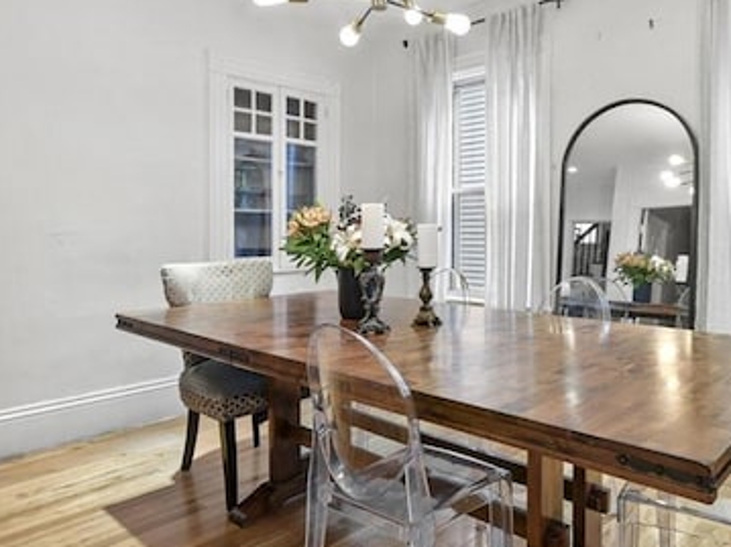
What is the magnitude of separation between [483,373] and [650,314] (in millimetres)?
2070

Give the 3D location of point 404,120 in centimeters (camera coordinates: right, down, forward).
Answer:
(32, -122, 470)

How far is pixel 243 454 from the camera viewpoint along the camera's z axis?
328 cm

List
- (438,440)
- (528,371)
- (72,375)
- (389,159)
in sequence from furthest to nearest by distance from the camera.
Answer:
(389,159), (72,375), (438,440), (528,371)

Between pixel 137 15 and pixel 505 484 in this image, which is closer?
pixel 505 484

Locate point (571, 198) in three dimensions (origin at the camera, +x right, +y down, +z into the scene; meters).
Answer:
(1.30, -0.47, 3.60)

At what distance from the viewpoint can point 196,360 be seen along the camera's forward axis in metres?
3.04

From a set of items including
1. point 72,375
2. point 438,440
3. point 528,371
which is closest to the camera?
point 528,371

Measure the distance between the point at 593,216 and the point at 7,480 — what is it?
3341mm

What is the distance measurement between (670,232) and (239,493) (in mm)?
2581

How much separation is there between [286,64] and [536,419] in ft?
12.5

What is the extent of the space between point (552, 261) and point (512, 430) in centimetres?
264

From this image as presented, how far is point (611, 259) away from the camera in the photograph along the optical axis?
134 inches

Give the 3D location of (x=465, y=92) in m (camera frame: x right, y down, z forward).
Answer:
(0.75, -1.35, 4.31)

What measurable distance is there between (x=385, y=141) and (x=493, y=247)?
142 cm

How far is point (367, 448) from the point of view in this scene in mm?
1901

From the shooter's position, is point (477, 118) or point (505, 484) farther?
point (477, 118)

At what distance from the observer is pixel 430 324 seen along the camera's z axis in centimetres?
233

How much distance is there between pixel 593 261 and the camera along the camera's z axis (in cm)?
350

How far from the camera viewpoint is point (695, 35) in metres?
3.01

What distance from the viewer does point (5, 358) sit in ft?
11.2

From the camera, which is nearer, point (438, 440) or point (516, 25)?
point (438, 440)

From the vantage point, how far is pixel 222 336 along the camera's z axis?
217 centimetres
